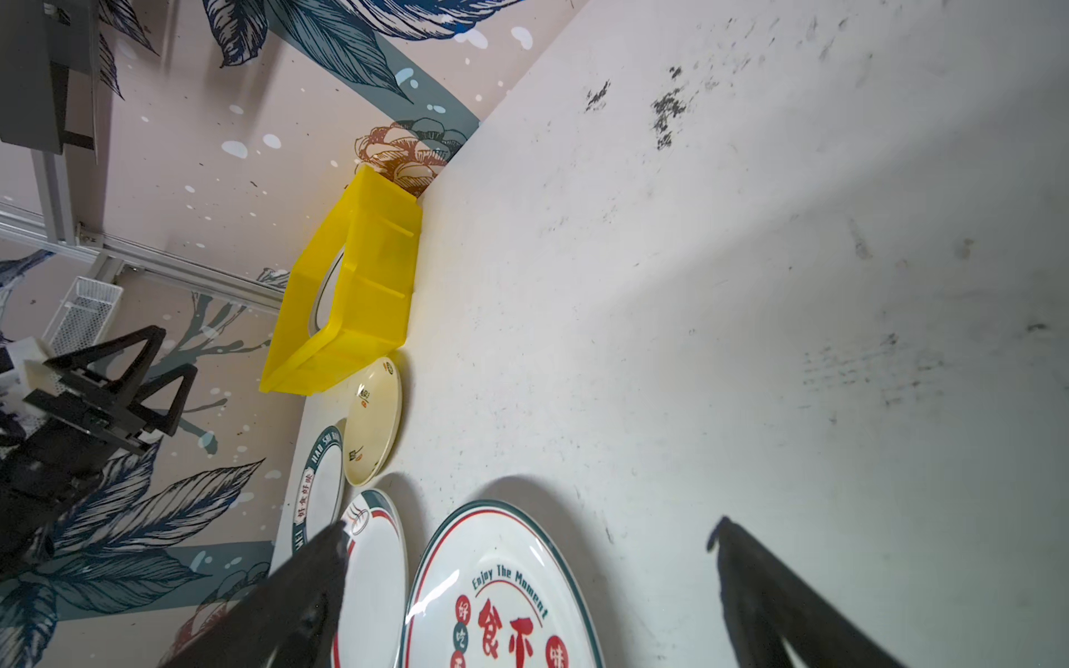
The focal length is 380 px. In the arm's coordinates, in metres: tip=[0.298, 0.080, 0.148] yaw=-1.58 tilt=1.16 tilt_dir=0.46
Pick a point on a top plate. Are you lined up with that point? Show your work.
Top plate: pixel (495, 599)
Spot straight below the gripper: (735, 540)
Error right in the image ≈ -0.172 m
Error up in the image ≈ -0.033 m
Image right, in the arm's axes = (cos(yaw), sin(yaw)) = (cos(-1.58), sin(-1.58)) = (-0.009, -1.000)
Image up, in the arm's axes = (-sin(yaw), cos(yaw)) = (1.000, -0.009)
Move = error right × image right + error up × image up = -0.172 × (-0.009, -1.000) + (-0.033) × (1.000, -0.009) = (-0.031, 0.172) m
Target = tip + move = (0.298, 0.080) + (-0.031, 0.172) = (0.267, 0.252) m
Length of the move = √((-0.031)² + 0.172²) = 0.175 m
Lined up (within 0.02 m)? 0.175 ≥ 0.02, so no
